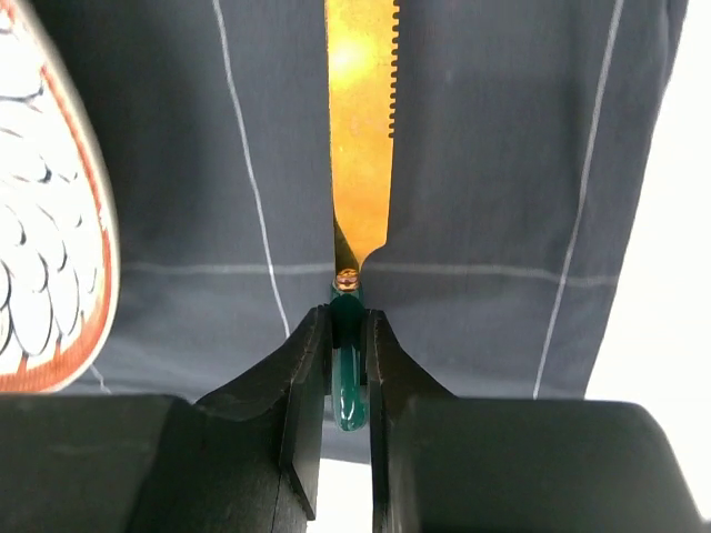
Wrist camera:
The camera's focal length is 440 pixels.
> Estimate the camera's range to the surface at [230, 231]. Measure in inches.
It's about 5.7 inches away.
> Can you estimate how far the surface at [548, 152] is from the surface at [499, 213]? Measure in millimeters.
Around 22 millimeters, point to point.
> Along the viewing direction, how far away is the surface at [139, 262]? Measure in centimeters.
Approximately 15.9 centimeters.
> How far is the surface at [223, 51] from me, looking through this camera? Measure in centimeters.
The surface at [223, 51] sits about 11.3 centimeters away.
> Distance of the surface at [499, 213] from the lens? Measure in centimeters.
Looks like 12.8 centimeters.
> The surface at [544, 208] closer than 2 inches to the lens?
no
